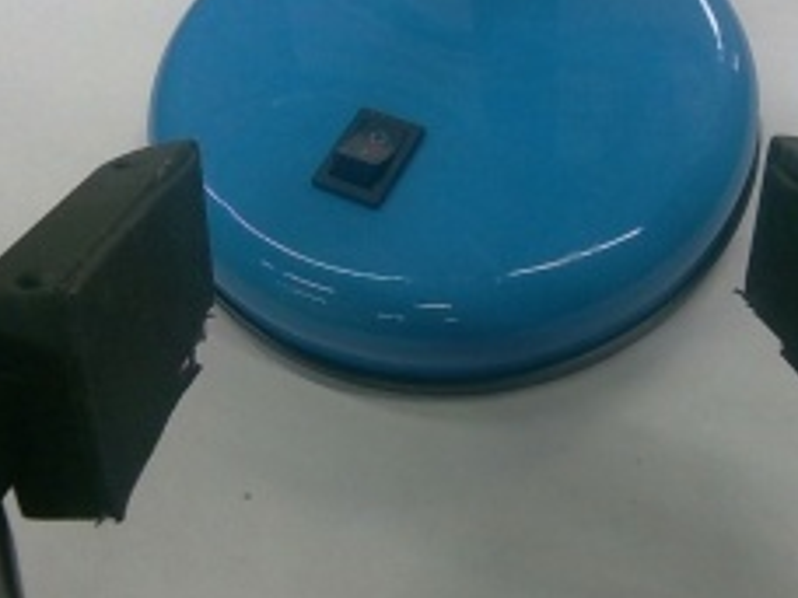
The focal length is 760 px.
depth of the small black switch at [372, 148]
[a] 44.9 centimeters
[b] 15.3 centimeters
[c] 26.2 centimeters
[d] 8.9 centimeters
[b] 15.3 centimeters
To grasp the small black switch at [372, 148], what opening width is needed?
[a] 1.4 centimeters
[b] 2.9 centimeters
[a] 1.4 centimeters
